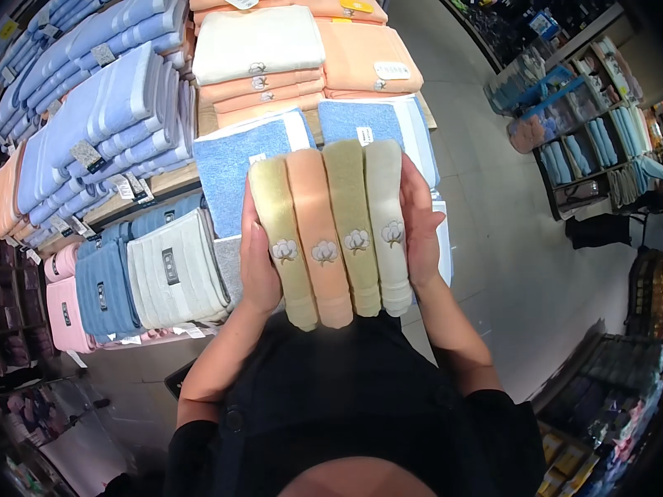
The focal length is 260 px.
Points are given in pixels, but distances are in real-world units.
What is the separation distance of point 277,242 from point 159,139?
22.9cm

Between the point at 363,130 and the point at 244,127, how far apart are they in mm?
187

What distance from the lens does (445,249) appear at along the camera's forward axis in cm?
41.9

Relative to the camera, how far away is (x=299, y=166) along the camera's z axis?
0.724 feet

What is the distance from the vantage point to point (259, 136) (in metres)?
0.35

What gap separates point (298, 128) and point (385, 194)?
0.707ft

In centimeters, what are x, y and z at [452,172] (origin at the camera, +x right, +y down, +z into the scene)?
(86.1, -53.6, 160.4)

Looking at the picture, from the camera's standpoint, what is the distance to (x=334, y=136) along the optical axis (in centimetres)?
36.3

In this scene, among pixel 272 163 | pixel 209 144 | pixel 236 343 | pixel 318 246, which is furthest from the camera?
pixel 209 144

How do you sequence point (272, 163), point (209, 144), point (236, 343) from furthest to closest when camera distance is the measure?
point (209, 144), point (236, 343), point (272, 163)

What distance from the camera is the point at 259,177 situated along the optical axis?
0.684 ft

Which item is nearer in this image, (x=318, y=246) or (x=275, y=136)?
(x=318, y=246)

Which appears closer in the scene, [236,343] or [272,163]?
[272,163]

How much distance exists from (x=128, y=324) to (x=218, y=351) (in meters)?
0.24

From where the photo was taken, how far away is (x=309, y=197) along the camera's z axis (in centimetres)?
22.7

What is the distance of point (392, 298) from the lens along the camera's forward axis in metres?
0.26

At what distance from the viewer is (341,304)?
0.26 metres

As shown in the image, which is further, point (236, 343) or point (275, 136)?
point (275, 136)

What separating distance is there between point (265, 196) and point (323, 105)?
0.788 feet

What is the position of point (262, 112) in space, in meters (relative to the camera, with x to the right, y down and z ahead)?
(-0.110, -0.221, 0.360)

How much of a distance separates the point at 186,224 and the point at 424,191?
0.36m

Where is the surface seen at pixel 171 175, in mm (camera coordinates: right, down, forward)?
(-274, -126, 364)

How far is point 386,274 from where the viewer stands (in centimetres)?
25.3
